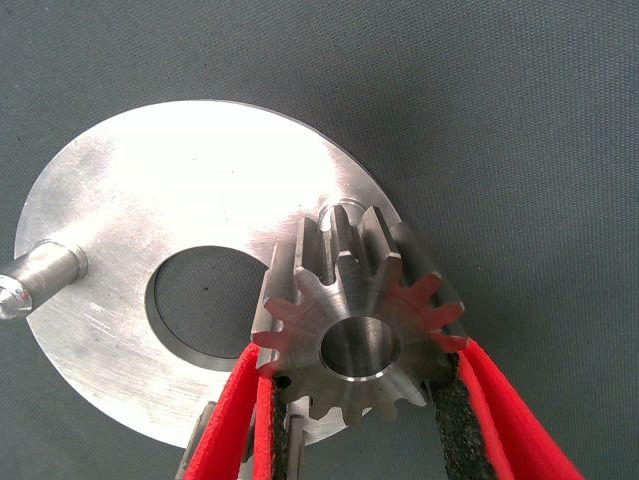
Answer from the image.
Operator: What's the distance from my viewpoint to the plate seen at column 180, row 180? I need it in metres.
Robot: Roughly 0.116 metres.
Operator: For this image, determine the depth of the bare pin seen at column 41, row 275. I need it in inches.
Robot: Roughly 4.3 inches.
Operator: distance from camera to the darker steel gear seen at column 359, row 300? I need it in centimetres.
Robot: Roughly 7.0 centimetres.
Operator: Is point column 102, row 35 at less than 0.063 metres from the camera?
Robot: No.
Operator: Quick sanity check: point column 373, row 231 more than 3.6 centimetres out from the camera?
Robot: Yes.
